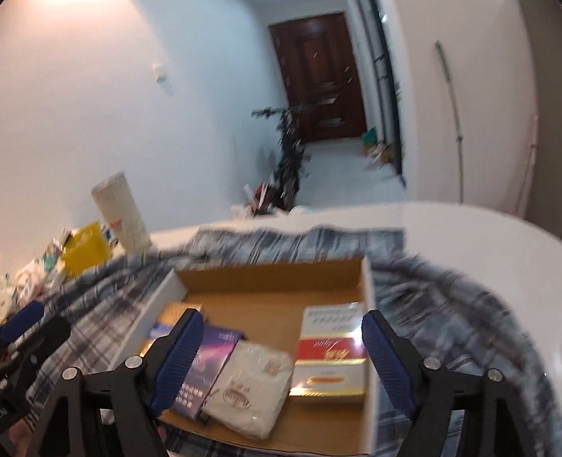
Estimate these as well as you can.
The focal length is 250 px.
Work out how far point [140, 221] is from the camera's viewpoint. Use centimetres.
45.2 centimetres
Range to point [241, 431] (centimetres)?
13.1 centimetres
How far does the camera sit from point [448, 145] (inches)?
42.7 inches
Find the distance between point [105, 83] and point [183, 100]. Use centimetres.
57.8 centimetres
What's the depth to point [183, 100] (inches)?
48.6 inches
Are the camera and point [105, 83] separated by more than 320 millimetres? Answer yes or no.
yes
